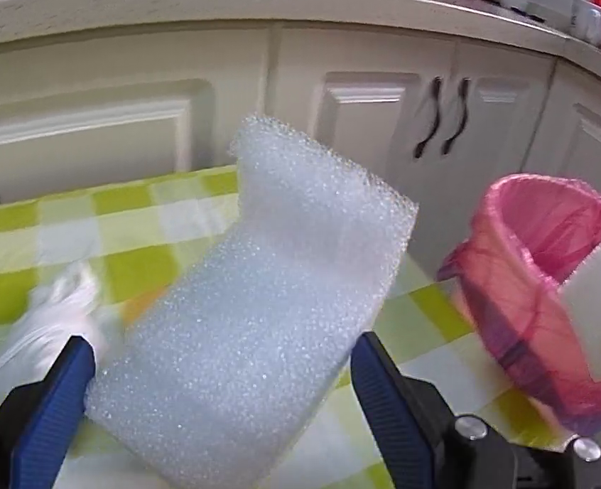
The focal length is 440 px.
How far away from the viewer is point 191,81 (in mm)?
414

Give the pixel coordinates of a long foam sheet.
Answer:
(261, 305)

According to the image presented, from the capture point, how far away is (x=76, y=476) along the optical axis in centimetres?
19.4

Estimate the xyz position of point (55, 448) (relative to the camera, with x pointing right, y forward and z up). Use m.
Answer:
(-0.052, 0.078, -0.046)

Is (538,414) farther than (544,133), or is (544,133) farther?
(544,133)

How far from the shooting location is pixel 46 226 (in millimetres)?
348

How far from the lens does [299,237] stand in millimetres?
126

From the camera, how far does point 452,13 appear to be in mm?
475

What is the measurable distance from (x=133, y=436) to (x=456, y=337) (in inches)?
11.12

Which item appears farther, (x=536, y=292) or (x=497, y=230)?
(x=497, y=230)

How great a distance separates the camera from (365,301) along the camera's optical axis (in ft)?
0.406

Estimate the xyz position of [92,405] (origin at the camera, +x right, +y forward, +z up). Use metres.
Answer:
(-0.053, 0.100, -0.043)

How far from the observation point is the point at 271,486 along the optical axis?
21.7cm

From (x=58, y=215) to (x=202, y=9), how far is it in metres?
0.232

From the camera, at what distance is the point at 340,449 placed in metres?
0.241

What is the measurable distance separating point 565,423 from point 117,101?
0.500m

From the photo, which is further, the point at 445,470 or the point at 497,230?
the point at 497,230

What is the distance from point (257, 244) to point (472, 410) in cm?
23.1
